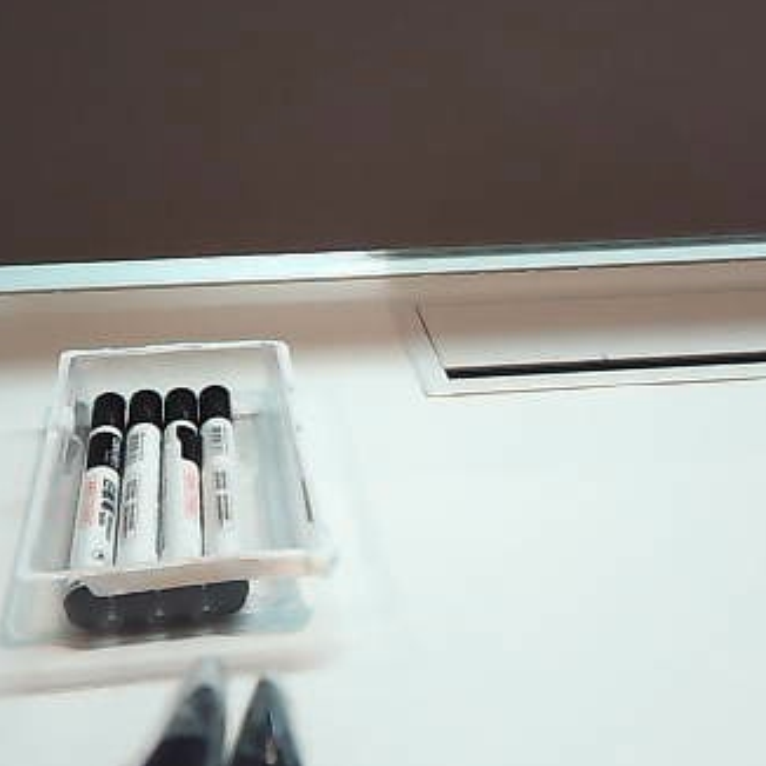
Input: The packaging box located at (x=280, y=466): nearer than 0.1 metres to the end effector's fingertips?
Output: No.
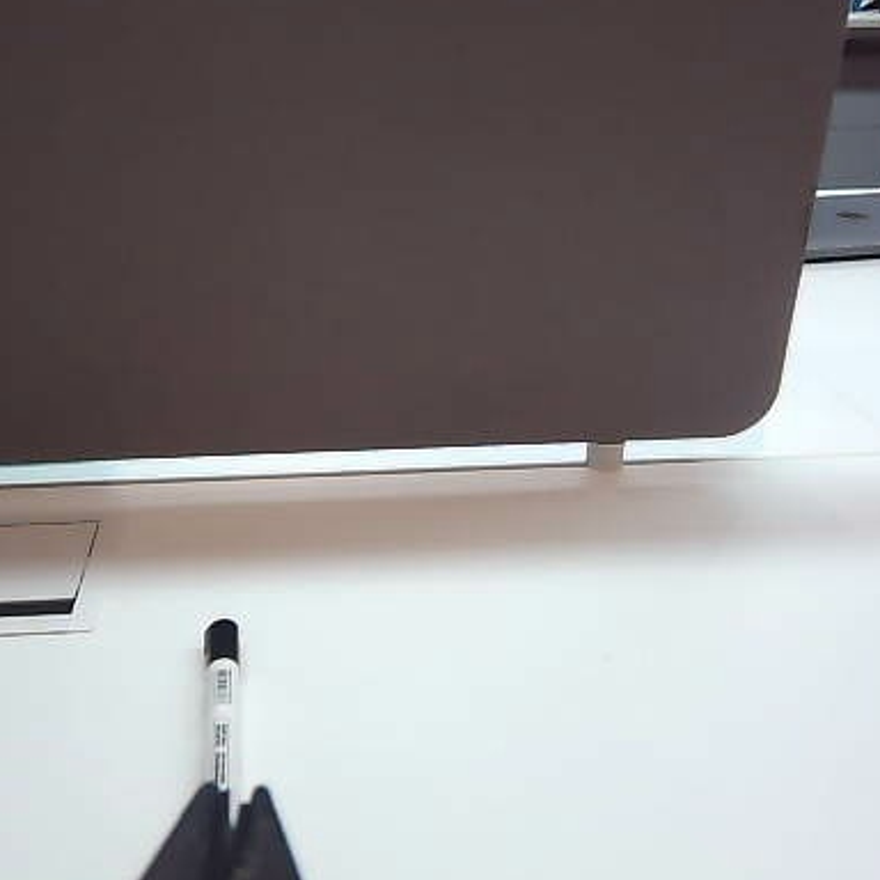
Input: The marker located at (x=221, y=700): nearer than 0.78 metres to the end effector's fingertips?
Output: Yes.
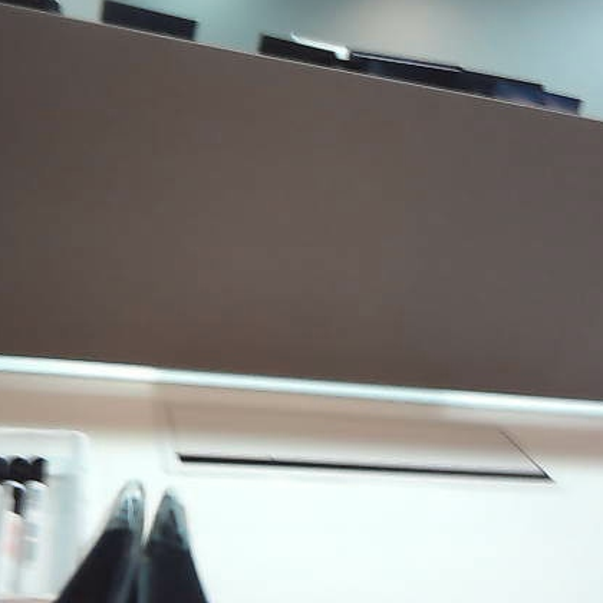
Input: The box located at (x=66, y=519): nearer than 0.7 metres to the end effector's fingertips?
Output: Yes.
